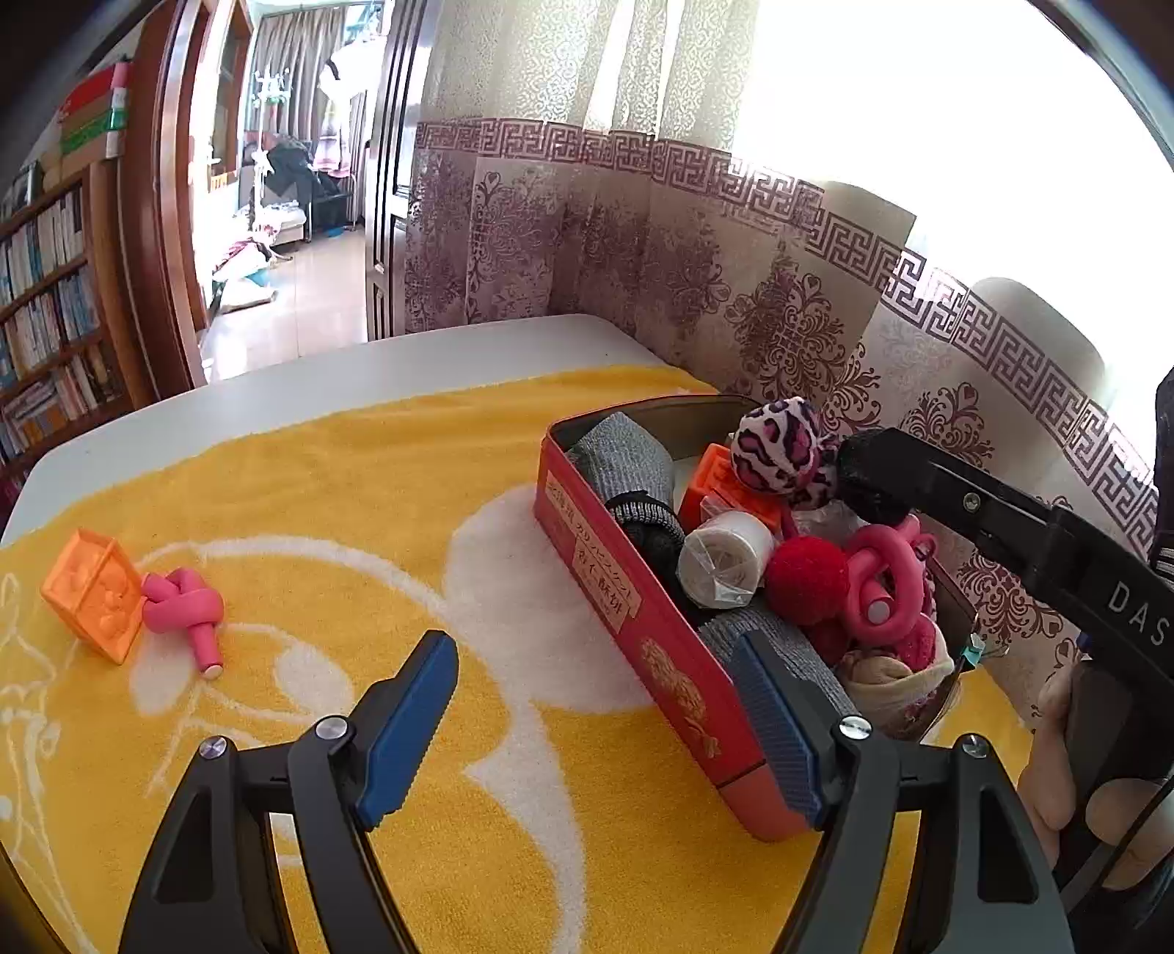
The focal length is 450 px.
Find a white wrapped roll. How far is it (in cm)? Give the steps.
Position in the image: (727, 558)
Opposite edges: (683, 544), (763, 574)
Span in the image = sqrt((763 - 683)^2 + (574 - 544)^2) = 85 px
Physical span ≈ 3.7 cm
Distance = focal length * physical span / span in the image = 450 * 3.7 / 85 = 19.6 cm
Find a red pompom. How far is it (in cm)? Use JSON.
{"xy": [808, 580], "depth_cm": 18.1}
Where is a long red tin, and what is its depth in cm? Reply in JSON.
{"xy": [646, 624], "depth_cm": 19.1}
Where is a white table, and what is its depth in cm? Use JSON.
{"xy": [309, 368], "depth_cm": 37.1}
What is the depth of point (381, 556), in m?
0.234
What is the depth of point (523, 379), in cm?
39.3
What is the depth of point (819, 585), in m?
0.180
